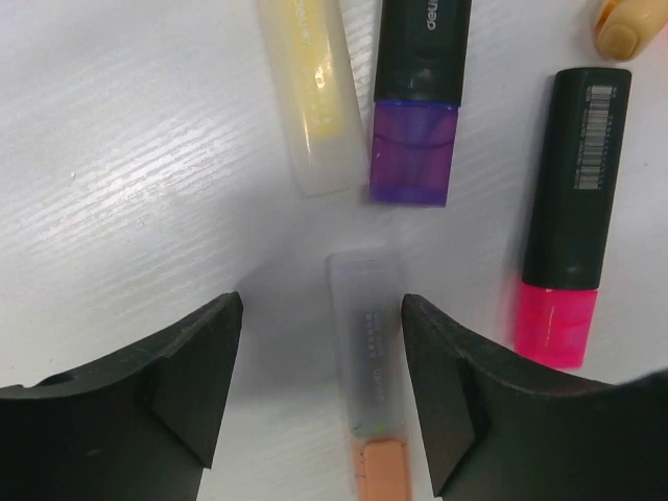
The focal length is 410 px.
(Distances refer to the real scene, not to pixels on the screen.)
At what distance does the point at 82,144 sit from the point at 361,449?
0.15 metres

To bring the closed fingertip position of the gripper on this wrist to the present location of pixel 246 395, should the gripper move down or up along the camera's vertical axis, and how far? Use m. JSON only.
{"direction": "down", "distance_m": 0.039}

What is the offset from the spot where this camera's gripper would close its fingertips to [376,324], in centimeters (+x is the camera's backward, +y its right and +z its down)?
(0.0, 2.0, 0.9)

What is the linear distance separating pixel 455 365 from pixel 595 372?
12.1cm

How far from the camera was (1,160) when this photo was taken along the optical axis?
13.1 centimetres

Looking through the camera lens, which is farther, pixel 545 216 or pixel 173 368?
pixel 545 216

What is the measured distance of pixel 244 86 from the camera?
5.10 inches

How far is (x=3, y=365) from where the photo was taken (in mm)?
152

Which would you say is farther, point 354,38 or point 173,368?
point 354,38

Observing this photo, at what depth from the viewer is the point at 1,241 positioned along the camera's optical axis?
13.9 centimetres

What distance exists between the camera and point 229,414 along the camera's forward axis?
164 mm

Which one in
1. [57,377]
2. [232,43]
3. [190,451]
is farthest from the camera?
[232,43]

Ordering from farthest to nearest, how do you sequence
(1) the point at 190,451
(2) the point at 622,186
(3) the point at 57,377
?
(2) the point at 622,186, (1) the point at 190,451, (3) the point at 57,377

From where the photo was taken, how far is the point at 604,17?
12.5 centimetres

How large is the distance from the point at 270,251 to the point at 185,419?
0.07 m

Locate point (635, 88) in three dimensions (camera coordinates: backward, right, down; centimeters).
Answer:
(-13.7, 10.1, -5.7)

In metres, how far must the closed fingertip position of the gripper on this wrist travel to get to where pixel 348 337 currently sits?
0.02

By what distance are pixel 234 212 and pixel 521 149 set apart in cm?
10.2

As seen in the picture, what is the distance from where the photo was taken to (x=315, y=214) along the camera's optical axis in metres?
0.14

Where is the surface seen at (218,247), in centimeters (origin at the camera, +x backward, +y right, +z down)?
(-14.4, -4.2, -0.3)

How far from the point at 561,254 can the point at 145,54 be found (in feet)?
0.49

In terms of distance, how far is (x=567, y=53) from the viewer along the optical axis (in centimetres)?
13.3

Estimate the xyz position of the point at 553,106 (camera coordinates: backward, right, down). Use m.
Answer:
(-0.132, 0.071, -0.049)

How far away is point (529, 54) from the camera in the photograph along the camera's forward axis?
0.434 feet

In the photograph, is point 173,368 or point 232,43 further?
point 232,43

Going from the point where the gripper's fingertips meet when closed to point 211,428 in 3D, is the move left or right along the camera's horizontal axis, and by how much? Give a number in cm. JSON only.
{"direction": "left", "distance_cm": 3.0}
